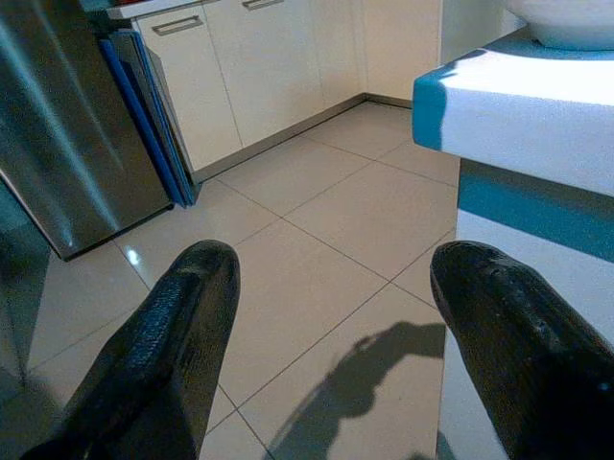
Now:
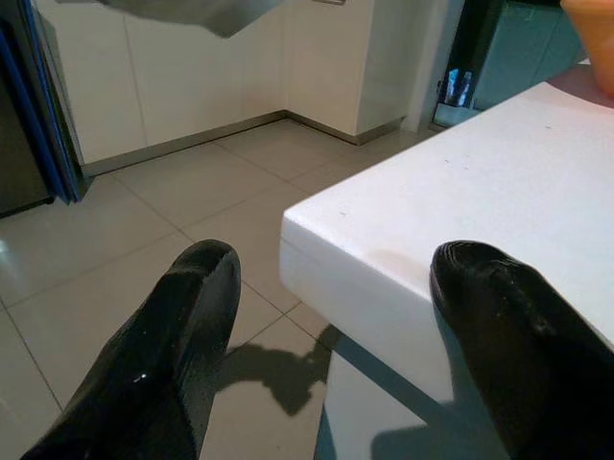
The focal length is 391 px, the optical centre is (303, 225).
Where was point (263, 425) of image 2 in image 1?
[383, 380]
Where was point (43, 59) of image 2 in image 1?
[154, 86]
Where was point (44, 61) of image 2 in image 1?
[155, 87]
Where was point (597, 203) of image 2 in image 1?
out of view
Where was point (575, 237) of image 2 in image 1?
out of view
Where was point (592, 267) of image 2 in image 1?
out of view
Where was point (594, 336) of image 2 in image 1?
on the gripper
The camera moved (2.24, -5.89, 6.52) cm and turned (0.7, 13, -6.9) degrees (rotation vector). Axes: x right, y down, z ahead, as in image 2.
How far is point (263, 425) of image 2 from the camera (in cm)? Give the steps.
Match in image 1: (383, 380)
Lens distortion: small
Without the rotation = (383, 380) rotated by (-0.7, -13, 6.9) degrees = (274, 386)
Parallax in y = 386 − 425 = -39 px
Pixels from centre = 386 − 225 = 161 px
Depth = (focal length × move down − pixels from centre × move ahead) ÷ parallax = (391 × (-5.89) − 161 × 6.52) ÷ (-39) = (-2302.99 − 1049.72) ÷ (-39) = -3352.71 ÷ (-39) = 86.0 cm
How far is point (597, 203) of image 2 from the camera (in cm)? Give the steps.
Match in image 1: out of view, so can't triangulate
Estimated depth ≈ 17.1 cm
